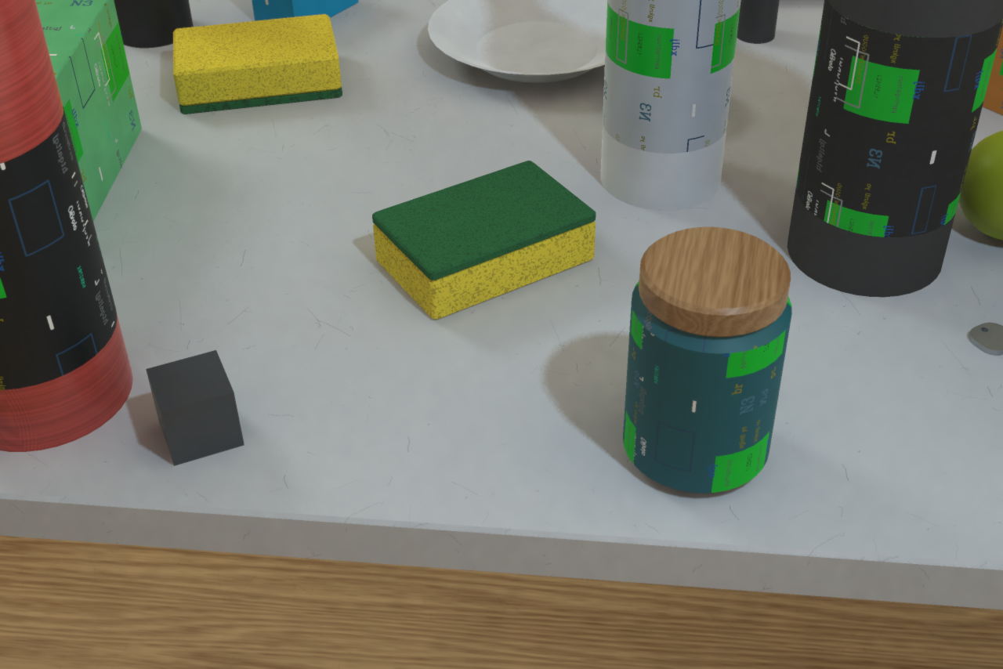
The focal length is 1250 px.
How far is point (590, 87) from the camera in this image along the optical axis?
2.933 feet

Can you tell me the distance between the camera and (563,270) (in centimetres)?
71.7

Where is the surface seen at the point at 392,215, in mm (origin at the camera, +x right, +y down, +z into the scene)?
(-62, -67, 707)

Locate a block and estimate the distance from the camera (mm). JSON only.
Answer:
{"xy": [195, 407], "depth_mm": 585}

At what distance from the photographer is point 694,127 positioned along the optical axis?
28.92 inches

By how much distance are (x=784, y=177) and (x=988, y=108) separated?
0.175 metres

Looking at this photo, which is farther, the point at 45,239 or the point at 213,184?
the point at 213,184

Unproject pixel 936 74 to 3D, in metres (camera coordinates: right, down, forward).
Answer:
(0.212, -0.127, 0.611)

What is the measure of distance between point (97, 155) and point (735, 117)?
0.419 m

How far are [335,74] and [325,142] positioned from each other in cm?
6.5

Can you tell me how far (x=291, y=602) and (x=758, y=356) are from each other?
127.0 centimetres

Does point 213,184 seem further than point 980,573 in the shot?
Yes

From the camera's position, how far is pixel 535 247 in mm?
695

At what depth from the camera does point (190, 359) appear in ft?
1.995

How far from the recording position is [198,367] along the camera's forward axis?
0.604 m

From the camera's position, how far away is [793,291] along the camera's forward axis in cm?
70.2

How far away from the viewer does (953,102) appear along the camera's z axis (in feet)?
2.046

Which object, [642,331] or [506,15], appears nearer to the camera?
[642,331]
